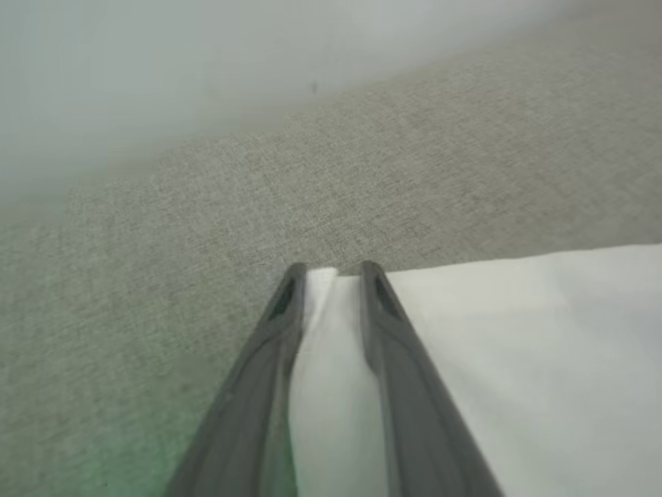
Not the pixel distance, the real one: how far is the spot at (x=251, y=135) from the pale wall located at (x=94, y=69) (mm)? 147
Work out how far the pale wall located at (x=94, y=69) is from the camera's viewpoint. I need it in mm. 206
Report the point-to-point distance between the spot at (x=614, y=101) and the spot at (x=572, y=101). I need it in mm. 21
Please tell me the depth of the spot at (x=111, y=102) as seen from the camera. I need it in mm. 209
